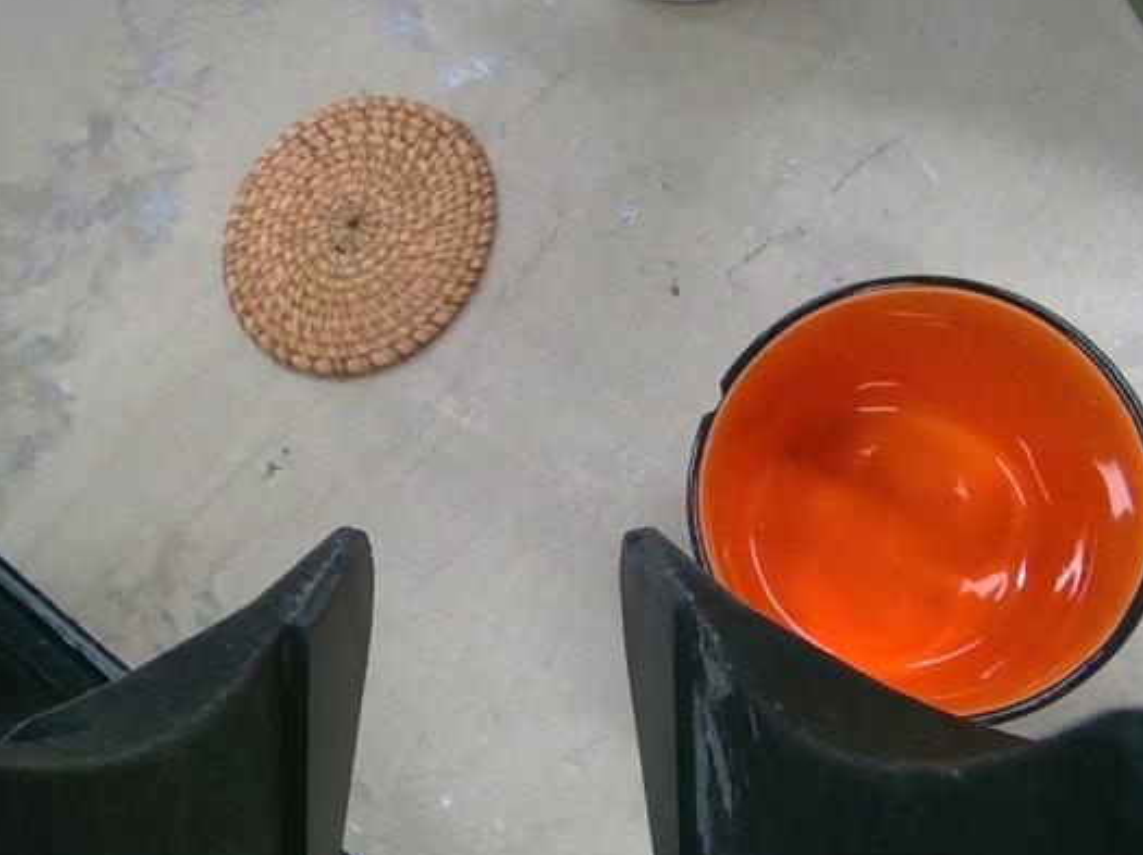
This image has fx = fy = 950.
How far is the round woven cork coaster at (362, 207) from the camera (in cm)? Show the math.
Actual size ≈ 10.6 cm
Edge pixels: (292, 367), (423, 104)
Size in pixels = √((423 - 292)² + (367 - 104)²) = 294 px
Depth = focal length × actual size / size in pixels = 950 × 10.6 / 294 = 34.3 cm
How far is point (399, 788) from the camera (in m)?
0.298
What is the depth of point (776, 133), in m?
0.305
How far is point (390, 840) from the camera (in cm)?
29.5
